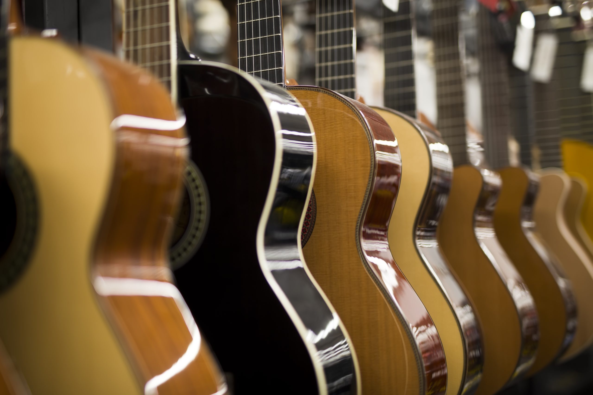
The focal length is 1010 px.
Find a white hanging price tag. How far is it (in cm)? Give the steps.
Location: (544, 57)
Edges: (539, 82), (548, 33)
Apparent span = sqrt((548 - 539)**2 + (82 - 33)**2) = 50 px
True span ~ 12.1 cm
Distance = focal length * true span / apparent span = 1010 * 12.1 / 50 = 244.4 cm
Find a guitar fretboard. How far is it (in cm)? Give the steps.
Location: (493, 91)
Edges: (485, 7), (500, 166)
Apparent span = sqrt((500 - 485)**2 + (166 - 7)**2) = 160 px
True span ~ 36.9 cm
Distance = focal length * true span / apparent span = 1010 * 36.9 / 160 = 232.9 cm
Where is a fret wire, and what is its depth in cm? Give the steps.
Location: (257, 19)
Edges: (238, 22), (279, 16)
Apparent span = sqrt((279 - 238)**2 + (22 - 16)**2) = 41 px
True span ~ 6.5 cm
Distance = focal length * true span / apparent span = 1010 * 6.5 / 41 = 160.1 cm
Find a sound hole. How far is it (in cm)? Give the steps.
Location: (190, 217)
Edges: (181, 266), (195, 164)
Apparent span = sqrt((195 - 181)**2 + (266 - 164)**2) = 103 px
True span ~ 14.0 cm
Distance = focal length * true span / apparent span = 1010 * 14.0 / 103 = 137.3 cm
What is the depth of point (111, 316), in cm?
113.7
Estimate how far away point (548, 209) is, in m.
2.269
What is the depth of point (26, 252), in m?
1.164
